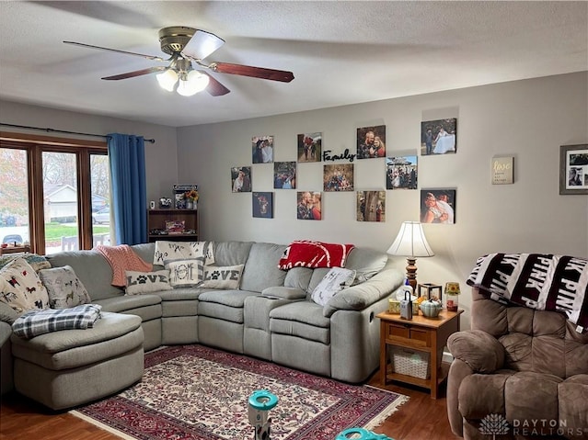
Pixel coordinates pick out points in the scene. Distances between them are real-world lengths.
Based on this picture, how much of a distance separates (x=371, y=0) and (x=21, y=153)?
3.95 metres

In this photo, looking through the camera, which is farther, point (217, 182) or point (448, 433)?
point (217, 182)

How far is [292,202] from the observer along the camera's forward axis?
502cm

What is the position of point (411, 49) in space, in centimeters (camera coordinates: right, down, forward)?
(73, -107, 284)

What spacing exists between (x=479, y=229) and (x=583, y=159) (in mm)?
917

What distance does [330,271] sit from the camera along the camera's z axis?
417cm

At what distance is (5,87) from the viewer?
12.4 ft

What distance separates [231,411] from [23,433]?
127cm

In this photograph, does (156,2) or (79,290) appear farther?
(79,290)

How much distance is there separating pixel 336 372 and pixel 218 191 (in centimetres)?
292

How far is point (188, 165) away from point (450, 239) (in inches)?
137

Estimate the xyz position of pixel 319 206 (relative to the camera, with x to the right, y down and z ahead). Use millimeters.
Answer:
(271, -145, 4801)

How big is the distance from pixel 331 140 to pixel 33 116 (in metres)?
2.98

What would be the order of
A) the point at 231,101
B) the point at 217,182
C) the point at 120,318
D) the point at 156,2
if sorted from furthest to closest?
1. the point at 217,182
2. the point at 231,101
3. the point at 120,318
4. the point at 156,2

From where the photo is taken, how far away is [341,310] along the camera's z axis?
3500 mm

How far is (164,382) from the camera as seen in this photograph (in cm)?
354

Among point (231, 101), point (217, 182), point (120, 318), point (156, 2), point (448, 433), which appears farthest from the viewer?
point (217, 182)

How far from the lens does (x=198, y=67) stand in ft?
10.5

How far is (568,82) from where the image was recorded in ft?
11.2

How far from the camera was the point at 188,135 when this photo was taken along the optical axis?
19.3 feet

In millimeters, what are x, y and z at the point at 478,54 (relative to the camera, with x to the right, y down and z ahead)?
(1196, -1076, 2962)

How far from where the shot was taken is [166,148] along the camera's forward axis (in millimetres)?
5869

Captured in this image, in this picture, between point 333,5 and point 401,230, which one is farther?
point 401,230
